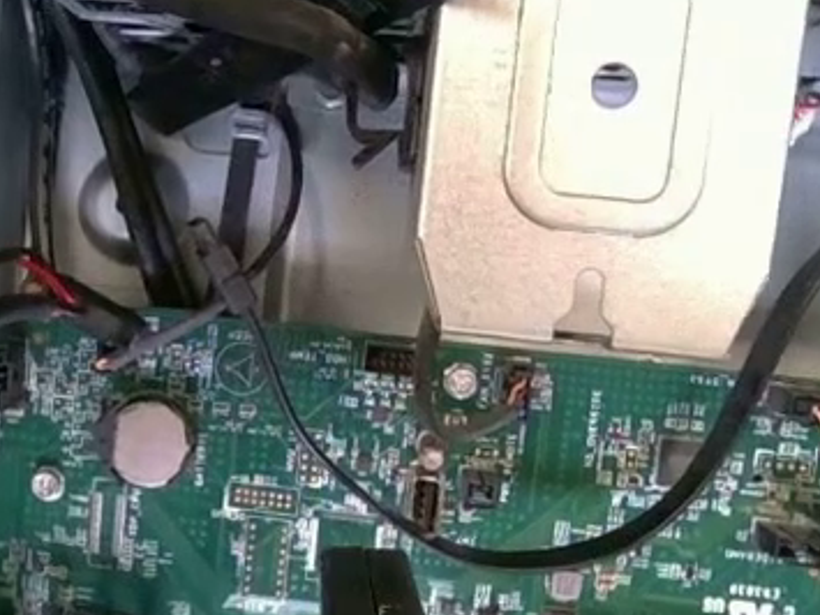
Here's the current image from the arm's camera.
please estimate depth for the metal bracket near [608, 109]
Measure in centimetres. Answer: roughly 12.3 centimetres
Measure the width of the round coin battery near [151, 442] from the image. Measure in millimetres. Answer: roughly 22 millimetres
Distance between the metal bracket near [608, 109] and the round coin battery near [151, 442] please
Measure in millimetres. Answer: roughly 130 millimetres
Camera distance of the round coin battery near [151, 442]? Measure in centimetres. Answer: roughly 21.3 centimetres
